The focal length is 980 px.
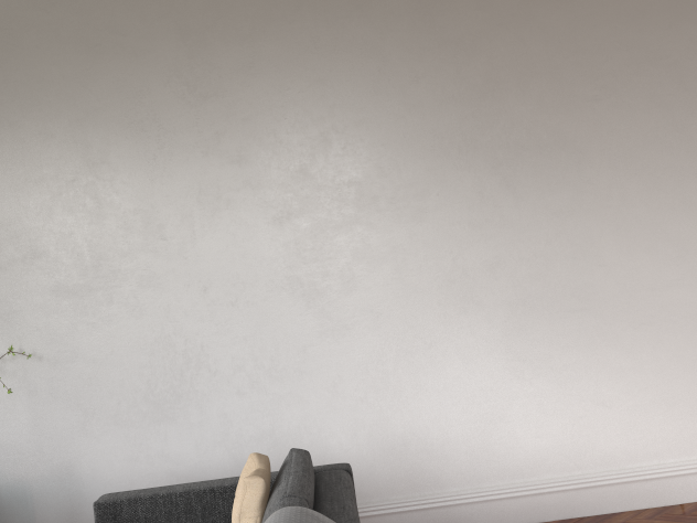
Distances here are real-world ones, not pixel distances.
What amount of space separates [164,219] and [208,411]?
1158mm

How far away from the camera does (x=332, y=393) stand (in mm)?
5736

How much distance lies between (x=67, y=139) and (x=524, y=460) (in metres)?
3.29

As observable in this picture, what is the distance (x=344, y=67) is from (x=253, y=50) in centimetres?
55

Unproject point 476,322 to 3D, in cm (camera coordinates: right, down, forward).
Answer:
(75, 36, 578)

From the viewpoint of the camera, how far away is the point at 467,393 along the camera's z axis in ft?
18.9

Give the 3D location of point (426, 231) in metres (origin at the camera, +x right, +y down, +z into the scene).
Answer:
(0.46, -0.18, 5.78)

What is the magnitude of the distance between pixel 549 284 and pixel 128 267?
97.8 inches

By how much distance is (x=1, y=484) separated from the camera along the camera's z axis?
18.6ft

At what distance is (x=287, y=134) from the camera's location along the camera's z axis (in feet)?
19.0

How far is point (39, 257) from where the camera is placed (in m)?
5.71

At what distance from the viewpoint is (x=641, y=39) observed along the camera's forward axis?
5.87 metres

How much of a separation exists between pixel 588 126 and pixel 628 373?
1.48 metres

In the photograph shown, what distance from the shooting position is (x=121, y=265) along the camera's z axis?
572 centimetres

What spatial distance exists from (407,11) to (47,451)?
335cm

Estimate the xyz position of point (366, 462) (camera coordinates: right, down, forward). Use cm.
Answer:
(11, 118, 573)

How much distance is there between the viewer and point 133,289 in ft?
18.8

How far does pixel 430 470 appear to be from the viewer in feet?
18.8
